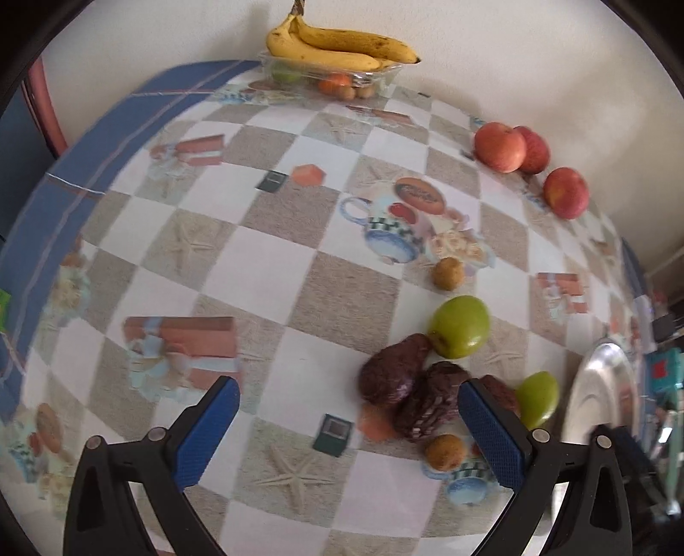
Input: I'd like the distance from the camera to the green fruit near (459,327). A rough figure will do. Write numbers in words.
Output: one hundred forty-six millimetres
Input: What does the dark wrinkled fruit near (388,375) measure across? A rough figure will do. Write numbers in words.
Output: twenty-seven millimetres
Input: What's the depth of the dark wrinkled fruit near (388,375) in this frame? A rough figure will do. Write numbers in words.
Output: one hundred thirty-two millimetres
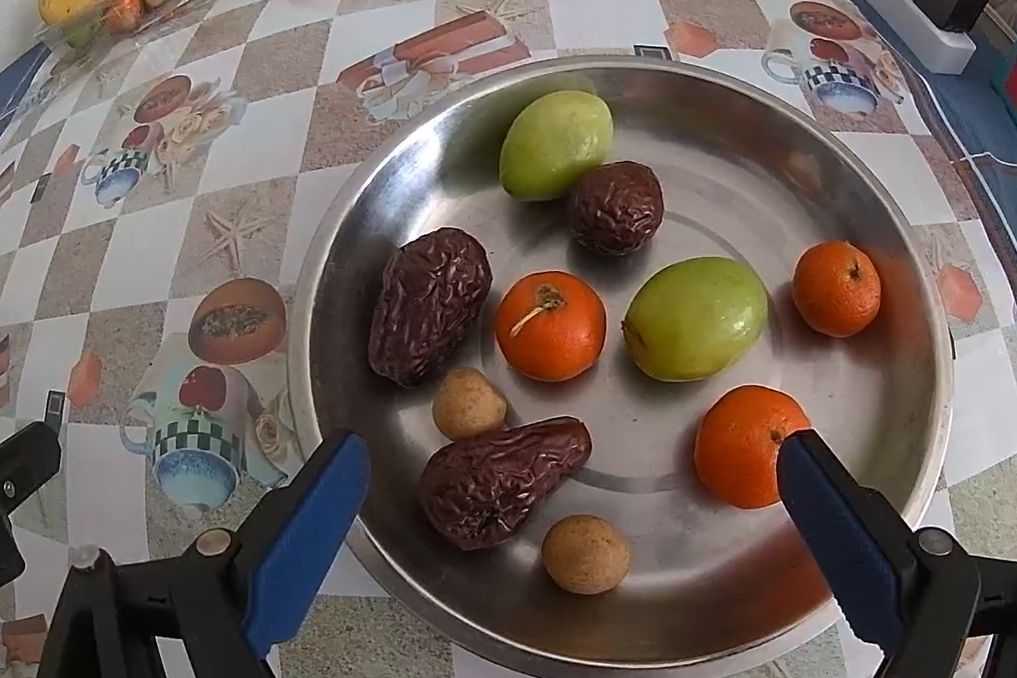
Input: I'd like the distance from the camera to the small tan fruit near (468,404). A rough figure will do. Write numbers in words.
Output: one hundred forty-six millimetres
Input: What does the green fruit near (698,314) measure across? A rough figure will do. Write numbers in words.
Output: forty-eight millimetres
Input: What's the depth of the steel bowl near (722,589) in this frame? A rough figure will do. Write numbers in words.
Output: one hundred thirty-seven millimetres
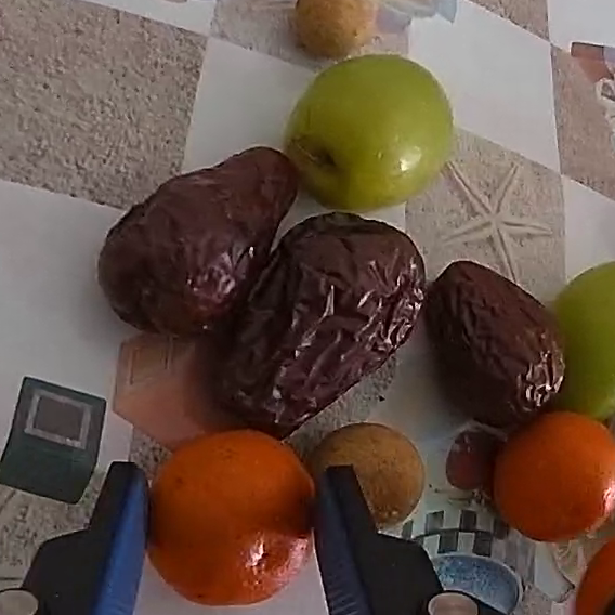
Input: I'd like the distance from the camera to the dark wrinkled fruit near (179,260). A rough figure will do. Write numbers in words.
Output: one hundred twenty-five millimetres
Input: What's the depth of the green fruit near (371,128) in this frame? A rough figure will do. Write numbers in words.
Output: one hundred forty-five millimetres
